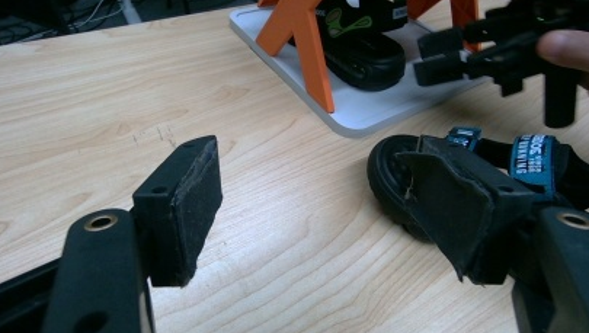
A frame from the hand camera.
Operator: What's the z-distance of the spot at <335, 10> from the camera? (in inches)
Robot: 12.3 in
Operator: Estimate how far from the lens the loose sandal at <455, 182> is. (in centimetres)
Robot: 8.4 cm
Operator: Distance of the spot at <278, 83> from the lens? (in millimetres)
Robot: 339 mm
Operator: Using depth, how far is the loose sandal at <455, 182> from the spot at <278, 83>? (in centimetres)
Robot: 27.8 cm
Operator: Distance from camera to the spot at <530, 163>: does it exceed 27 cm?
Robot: no
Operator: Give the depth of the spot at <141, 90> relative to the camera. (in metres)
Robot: 0.312 m
